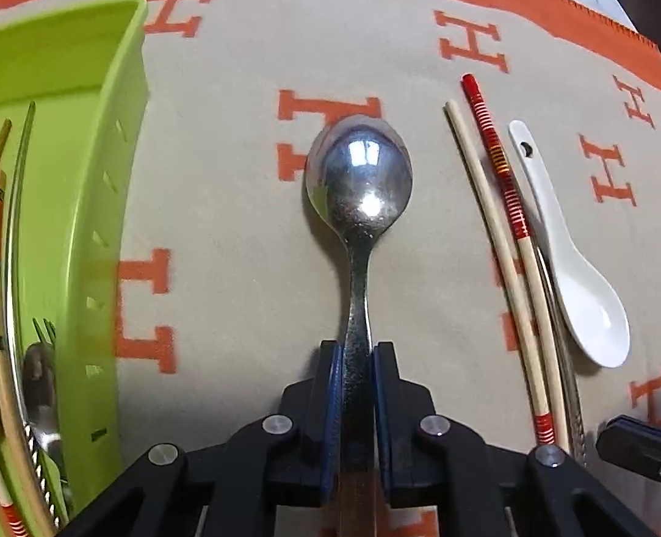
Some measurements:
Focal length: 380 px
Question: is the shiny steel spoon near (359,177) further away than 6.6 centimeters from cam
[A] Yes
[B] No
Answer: A

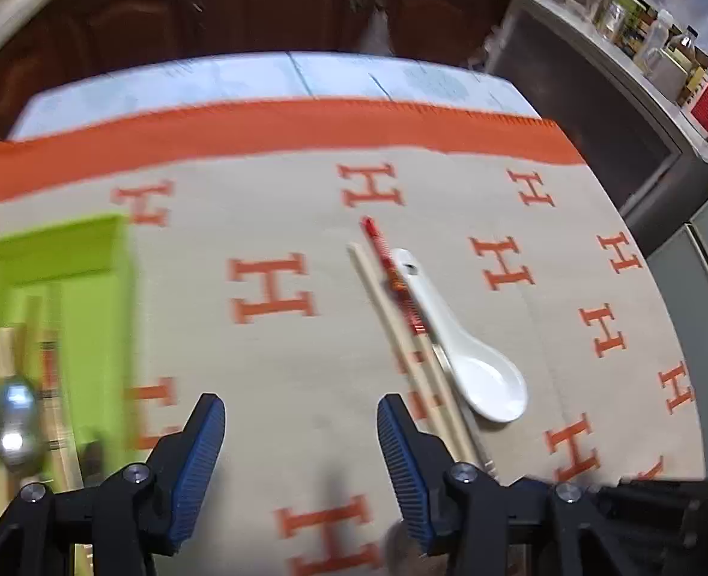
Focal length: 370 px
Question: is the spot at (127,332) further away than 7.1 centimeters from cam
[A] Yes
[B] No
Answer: A

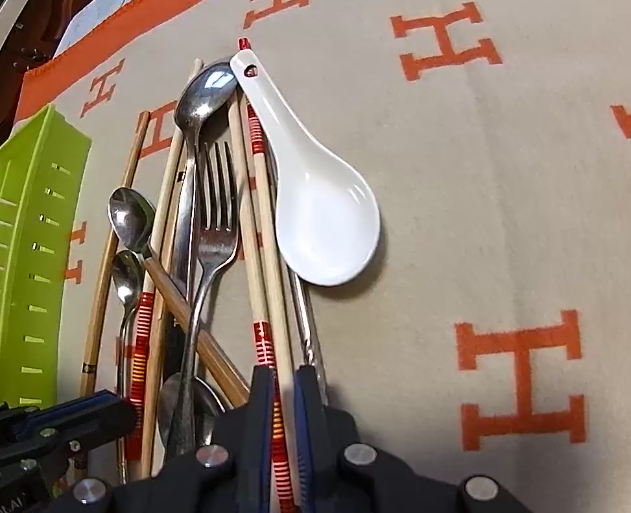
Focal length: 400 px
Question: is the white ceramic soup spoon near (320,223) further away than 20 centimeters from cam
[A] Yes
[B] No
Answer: B

